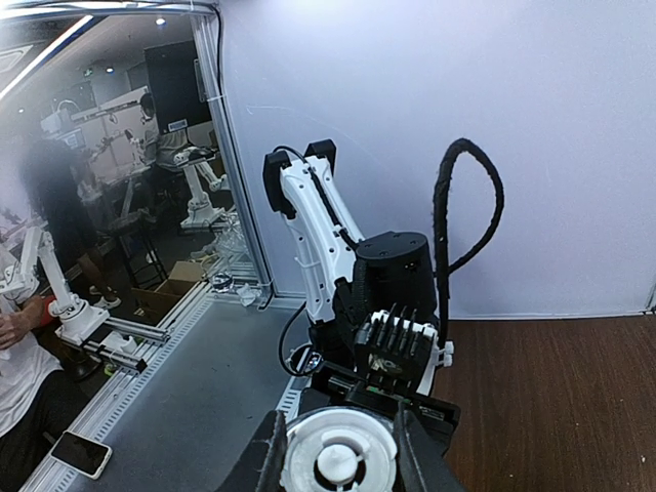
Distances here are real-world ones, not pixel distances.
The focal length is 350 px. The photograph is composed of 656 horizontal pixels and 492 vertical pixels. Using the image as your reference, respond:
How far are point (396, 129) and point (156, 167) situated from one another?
3.295 meters

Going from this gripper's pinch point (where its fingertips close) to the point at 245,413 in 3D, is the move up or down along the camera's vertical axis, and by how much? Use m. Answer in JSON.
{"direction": "down", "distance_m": 0.265}

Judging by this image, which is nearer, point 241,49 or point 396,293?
point 396,293

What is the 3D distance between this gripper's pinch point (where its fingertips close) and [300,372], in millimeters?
607

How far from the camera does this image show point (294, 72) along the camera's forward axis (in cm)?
61.9

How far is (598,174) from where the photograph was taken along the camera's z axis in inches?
21.16

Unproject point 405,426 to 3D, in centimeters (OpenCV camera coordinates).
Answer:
(1.9, 4.7, 8.0)

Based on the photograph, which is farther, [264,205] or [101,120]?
[101,120]

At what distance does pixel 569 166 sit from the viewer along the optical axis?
55.2 cm

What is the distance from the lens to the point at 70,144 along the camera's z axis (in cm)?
248.5

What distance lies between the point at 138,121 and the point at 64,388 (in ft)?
10.916

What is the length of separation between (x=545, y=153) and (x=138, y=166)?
11.894ft

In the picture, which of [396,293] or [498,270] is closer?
[396,293]

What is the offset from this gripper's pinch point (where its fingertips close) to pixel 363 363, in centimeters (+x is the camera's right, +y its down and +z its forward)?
(1.5, 0.9, 8.6)

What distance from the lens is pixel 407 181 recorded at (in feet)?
2.192

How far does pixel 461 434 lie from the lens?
48.2 cm

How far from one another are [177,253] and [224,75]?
2.743 meters

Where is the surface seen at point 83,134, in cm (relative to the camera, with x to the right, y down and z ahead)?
(-240.0, -104.8, 263.9)

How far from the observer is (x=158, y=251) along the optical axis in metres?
3.211

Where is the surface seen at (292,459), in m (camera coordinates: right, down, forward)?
(-0.011, 0.058, 0.081)

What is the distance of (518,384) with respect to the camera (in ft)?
1.760

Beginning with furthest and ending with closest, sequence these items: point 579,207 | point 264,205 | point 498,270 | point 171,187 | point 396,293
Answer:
point 171,187
point 264,205
point 498,270
point 579,207
point 396,293

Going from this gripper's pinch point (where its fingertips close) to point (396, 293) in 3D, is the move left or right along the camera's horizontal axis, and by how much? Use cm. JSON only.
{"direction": "right", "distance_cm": 4.6}

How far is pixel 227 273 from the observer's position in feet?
3.379

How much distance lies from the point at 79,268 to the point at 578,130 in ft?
11.339

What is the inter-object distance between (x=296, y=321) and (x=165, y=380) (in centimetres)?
34.3

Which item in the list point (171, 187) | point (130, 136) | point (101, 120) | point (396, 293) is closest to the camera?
point (396, 293)
